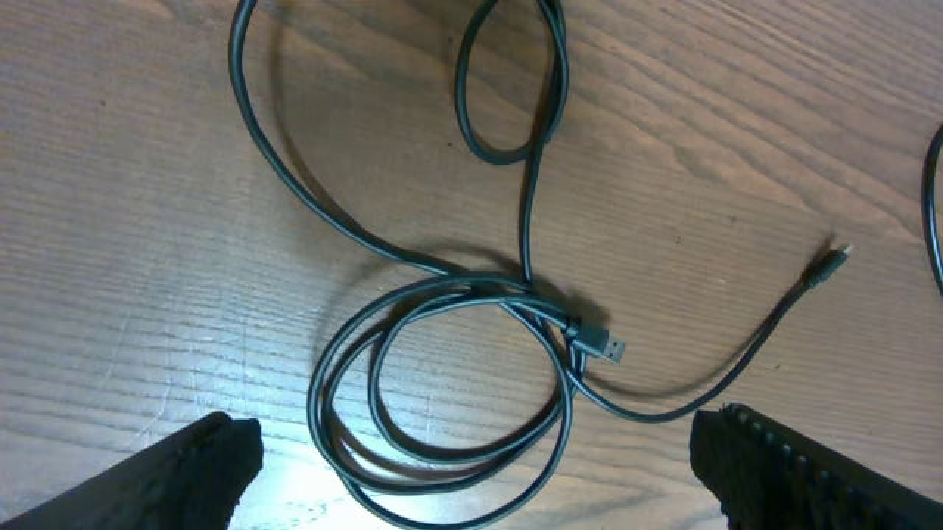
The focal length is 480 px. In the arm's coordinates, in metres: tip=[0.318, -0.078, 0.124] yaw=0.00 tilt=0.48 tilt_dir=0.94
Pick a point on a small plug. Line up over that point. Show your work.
Small plug: at (830, 262)
Where the gripper would land: (389, 317)
Error right in the image ~ 0.263 m
Error up in the image ~ 0.023 m
Image right, in the arm's axes = (cos(yaw), sin(yaw)) = (cos(0.00), sin(0.00)) = (1.000, 0.000)
Image up, in the arm's axes = (-sin(yaw), cos(yaw)) = (0.000, 1.000)
Move = error right * image right + error up * image up = 0.263 * (1.000, 0.000) + 0.023 * (0.000, 1.000) = (0.263, 0.023) m
New position = tip + move = (0.318, -0.078) + (0.263, 0.023) = (0.581, -0.055) m
Length of the move = sqrt(0.263**2 + 0.023**2) = 0.264 m
Lined up already (within 0.02 m)? 0.264 >= 0.02, so no
